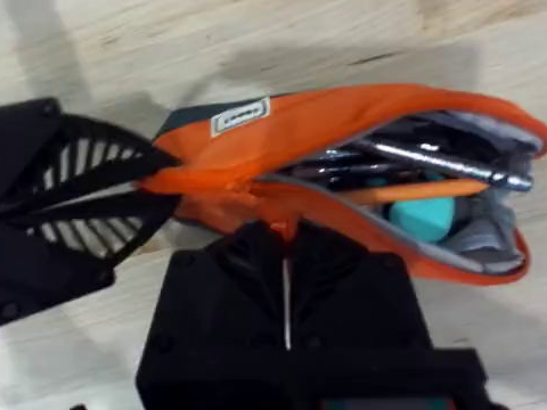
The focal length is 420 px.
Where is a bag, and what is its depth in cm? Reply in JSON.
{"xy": [242, 144], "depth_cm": 20.8}
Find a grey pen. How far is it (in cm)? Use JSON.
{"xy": [465, 169], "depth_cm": 23.4}
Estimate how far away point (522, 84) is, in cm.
27.4
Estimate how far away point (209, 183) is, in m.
0.199
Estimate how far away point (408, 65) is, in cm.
27.4
